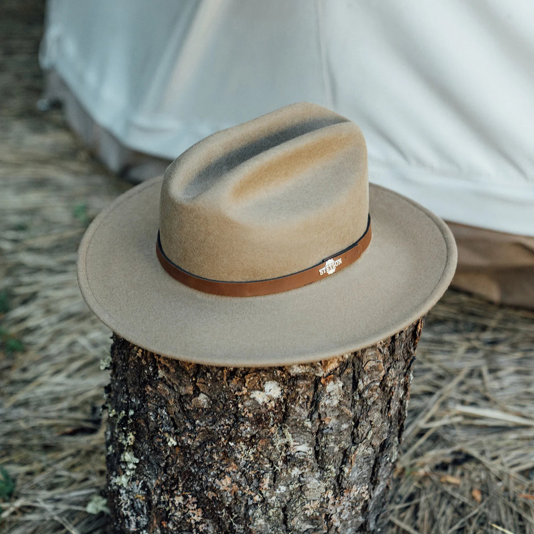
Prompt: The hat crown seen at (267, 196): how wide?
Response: 0.145 meters.

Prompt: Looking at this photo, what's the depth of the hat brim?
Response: 0.847 meters.

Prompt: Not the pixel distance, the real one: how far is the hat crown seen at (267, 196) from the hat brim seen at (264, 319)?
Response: 0.116 meters.

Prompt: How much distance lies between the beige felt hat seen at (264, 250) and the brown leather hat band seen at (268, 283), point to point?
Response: 0.034 meters.

